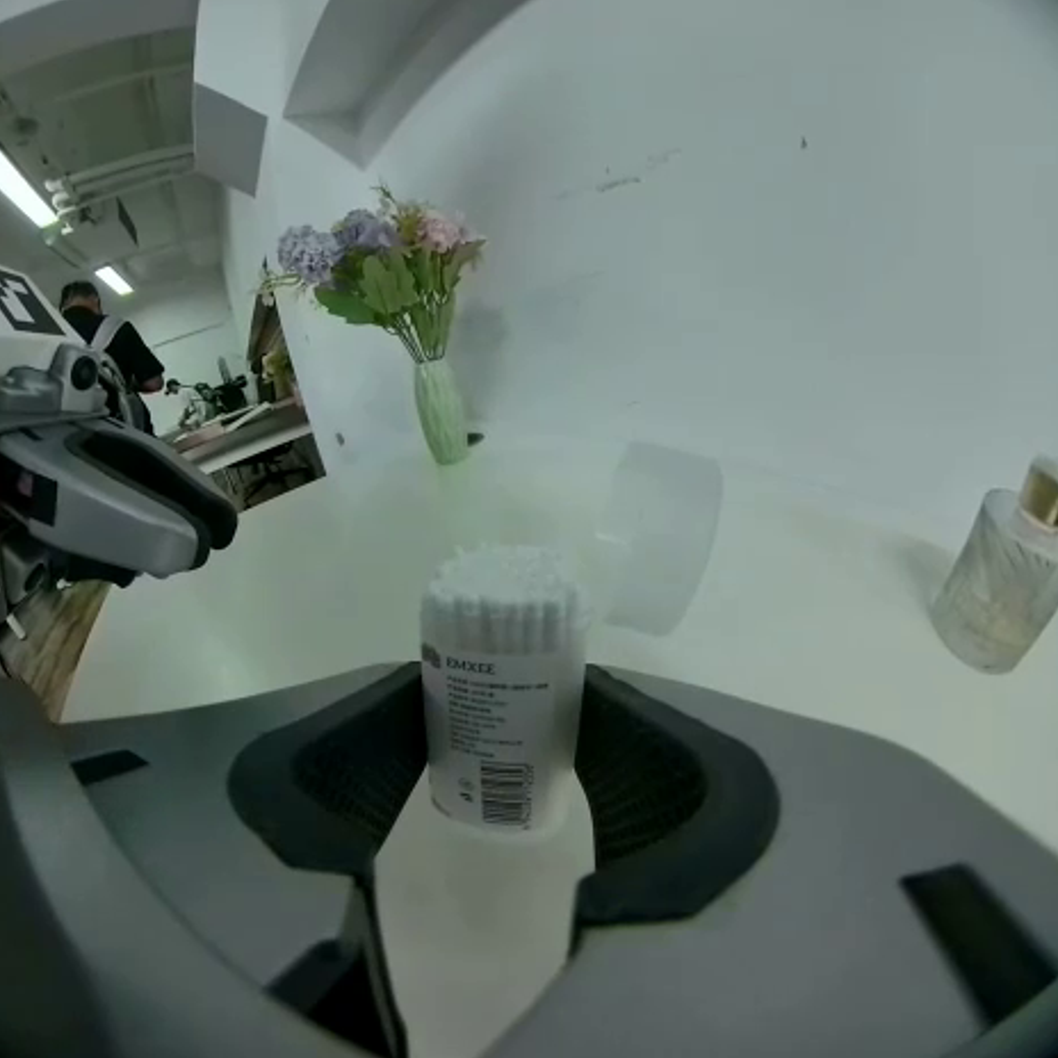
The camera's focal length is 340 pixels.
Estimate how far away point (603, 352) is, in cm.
36.2
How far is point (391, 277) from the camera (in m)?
0.287
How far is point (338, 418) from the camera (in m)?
0.731
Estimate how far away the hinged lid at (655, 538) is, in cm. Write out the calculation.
True span ≈ 8.6 cm
Edges: (598, 523), (710, 554)
Span in pixels = √((710 − 598)² + (554 − 523)²) = 116 px
Depth = focal length × true span / span in pixels = 340 × 8.6 / 116 = 25.2 cm
